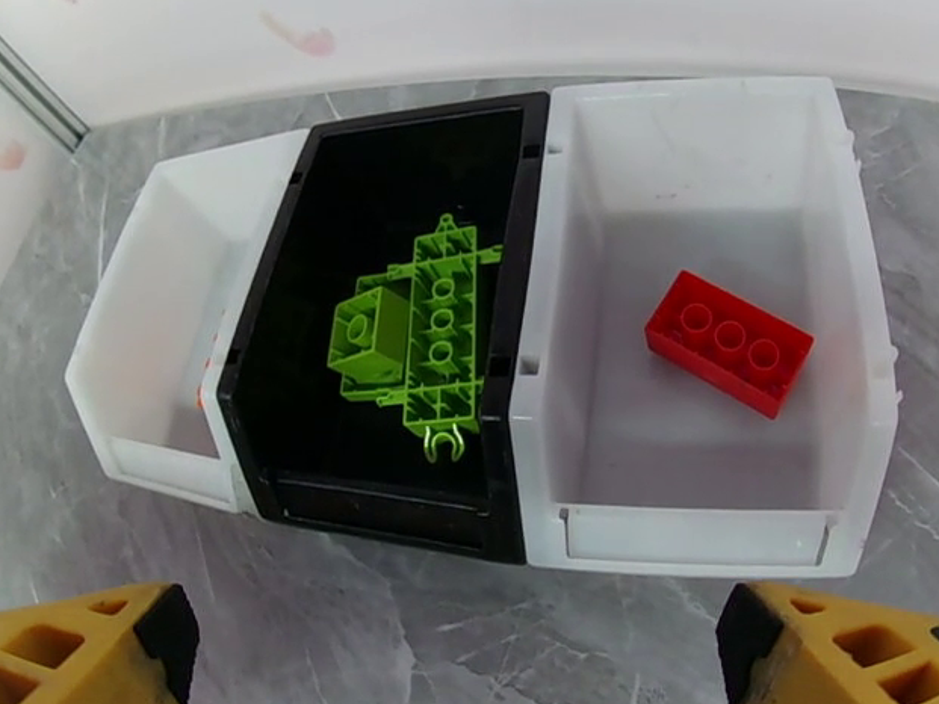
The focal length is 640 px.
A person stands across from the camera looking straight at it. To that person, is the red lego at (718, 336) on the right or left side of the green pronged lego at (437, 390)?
left
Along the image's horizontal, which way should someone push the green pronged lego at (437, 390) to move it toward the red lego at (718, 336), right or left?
right
